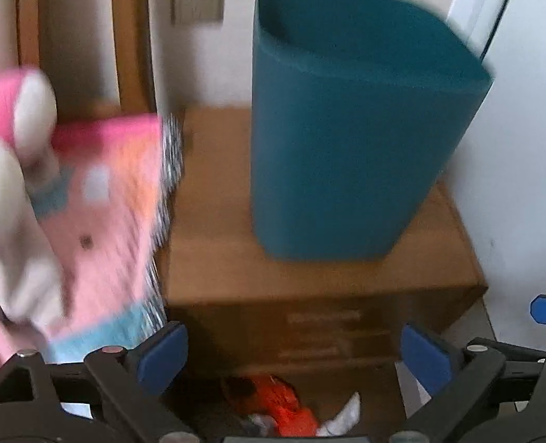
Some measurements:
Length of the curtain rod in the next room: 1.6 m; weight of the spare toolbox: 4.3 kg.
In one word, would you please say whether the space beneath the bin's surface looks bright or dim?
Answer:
Dim
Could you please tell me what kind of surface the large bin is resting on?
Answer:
A brown wooden surface
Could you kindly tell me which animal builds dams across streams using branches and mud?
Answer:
The beaver
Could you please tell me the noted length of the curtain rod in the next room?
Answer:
The curtain rod in the next room is noted as 1.6 m long.
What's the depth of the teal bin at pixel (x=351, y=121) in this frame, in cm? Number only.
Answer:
31
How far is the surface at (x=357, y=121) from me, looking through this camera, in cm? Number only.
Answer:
31
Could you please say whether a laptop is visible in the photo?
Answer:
No, there is no laptop visible in the photo.
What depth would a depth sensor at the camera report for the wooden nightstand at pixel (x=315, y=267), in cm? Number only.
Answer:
51
